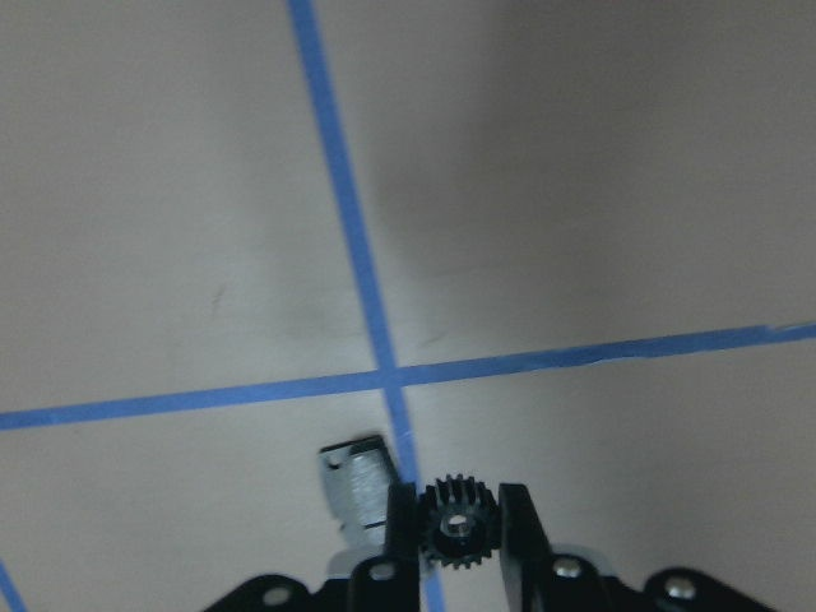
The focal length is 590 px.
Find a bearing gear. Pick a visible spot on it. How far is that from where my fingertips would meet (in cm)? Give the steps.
Where the fingertips would meet: pixel (457, 520), depth ≈ 16.0 cm
Bearing gear: pixel (457, 509), depth ≈ 14.5 cm
Forward = object depth − fingertip depth = 14.5 − 16.0 = -1.5 cm
Right of the fingertips ≈ -0.1 cm
Down from the fingertips ≈ -0.8 cm
Distance = √(forward² + right² + down²) = √((-1.5)² + (-0.1)² + (-0.8)²) = 1.7 cm
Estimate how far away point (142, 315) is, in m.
0.276
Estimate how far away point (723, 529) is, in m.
0.309
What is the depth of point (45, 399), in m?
0.294
